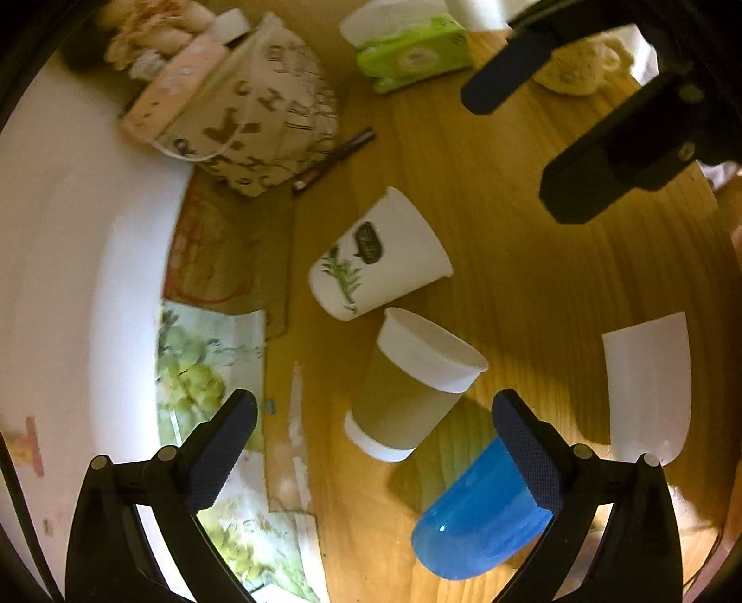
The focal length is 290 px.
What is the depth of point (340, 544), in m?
0.21
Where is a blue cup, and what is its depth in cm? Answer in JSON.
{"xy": [488, 516], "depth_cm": 12.0}
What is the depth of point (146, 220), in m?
0.21
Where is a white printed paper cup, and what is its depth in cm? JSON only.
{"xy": [390, 254], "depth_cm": 16.6}
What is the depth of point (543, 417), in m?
0.16
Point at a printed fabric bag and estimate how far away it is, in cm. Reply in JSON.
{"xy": [261, 120], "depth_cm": 21.0}
